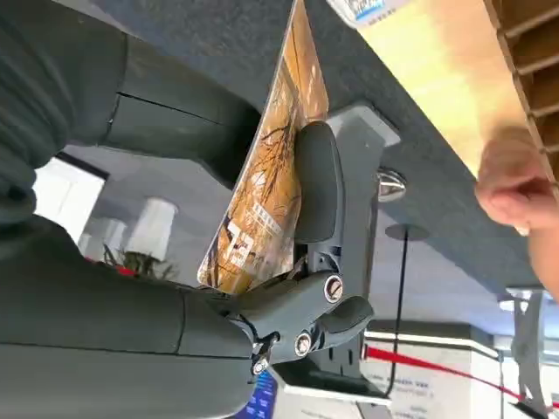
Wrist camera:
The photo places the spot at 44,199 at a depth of 2.46 m.
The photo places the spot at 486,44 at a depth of 0.28 m.
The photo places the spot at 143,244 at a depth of 2.71 m.
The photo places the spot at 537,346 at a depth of 2.82 m.
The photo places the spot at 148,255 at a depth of 2.70 m.
